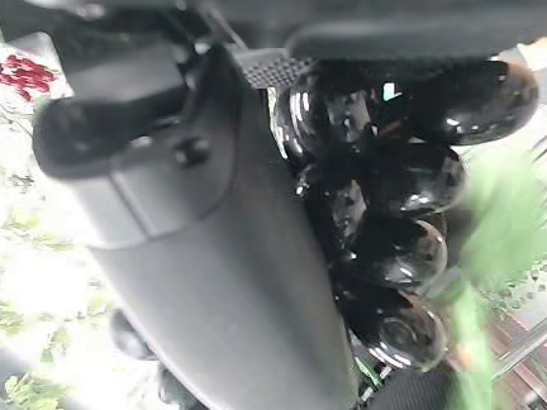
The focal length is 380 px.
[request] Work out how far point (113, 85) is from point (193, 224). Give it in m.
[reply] ~0.022 metres
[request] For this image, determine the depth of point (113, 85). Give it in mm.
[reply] That's 55 millimetres.
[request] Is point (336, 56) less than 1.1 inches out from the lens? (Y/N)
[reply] N
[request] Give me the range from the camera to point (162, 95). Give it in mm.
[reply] 54 millimetres, roughly.
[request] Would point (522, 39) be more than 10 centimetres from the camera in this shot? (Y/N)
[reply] N
